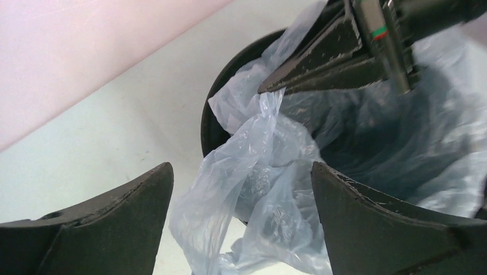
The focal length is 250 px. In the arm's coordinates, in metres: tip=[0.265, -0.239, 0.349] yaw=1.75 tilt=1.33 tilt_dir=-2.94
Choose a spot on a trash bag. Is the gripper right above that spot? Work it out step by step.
Trash bag: pixel (403, 141)
Where the gripper would land: (251, 193)
Offset right in the image ≈ 0.158 m
Offset up in the image ≈ 0.059 m
Image right, in the arm's axes = (cos(yaw), sin(yaw)) = (cos(1.75), sin(1.75)) = (-0.178, 0.984)
Image up, in the arm's axes = (-sin(yaw), cos(yaw)) = (-0.984, -0.178)
Move = offset right × image right + offset up × image up = 0.158 × (-0.178, 0.984) + 0.059 × (-0.984, -0.178) = (-0.086, 0.145) m
Goal = tip + move = (0.265, -0.239) + (-0.086, 0.145) = (0.179, -0.094) m
Distance to move = √((-0.086)² + 0.145²) = 0.169 m
Lined up (within 0.02 m)? 0.169 ≥ 0.02, so no
